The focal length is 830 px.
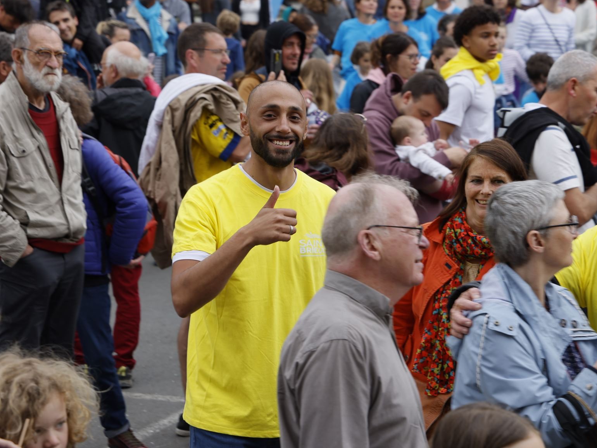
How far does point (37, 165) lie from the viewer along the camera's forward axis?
4.70 meters

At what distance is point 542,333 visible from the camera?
109 inches

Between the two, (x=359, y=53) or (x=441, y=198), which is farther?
(x=359, y=53)

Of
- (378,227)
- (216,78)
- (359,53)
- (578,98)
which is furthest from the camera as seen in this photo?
(359,53)

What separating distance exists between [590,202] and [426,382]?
1577mm

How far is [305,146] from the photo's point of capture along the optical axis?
5.94 metres

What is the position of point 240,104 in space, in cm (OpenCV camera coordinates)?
(-39, -81, 562)

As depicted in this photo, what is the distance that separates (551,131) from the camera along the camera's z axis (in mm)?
4452

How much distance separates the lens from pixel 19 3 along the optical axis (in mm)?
8832

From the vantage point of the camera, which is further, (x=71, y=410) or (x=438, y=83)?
(x=438, y=83)

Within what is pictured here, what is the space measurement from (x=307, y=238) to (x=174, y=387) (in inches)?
128

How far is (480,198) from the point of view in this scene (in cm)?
370

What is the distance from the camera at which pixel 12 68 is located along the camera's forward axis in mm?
5349

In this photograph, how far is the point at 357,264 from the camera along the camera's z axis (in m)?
2.54

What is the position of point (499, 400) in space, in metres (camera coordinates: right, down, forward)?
(0.64, 0.57, 2.66)

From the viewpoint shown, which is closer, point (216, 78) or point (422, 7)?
point (216, 78)

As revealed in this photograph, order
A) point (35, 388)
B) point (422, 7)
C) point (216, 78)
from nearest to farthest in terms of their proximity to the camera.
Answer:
point (35, 388) → point (216, 78) → point (422, 7)

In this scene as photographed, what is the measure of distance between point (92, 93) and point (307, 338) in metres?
5.61

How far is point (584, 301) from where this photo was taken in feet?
11.1

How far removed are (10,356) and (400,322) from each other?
1.76m

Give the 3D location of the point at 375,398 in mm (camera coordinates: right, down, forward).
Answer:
(221, 499, 2376)

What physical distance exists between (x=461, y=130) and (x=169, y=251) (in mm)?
2677

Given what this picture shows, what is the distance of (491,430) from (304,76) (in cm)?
634
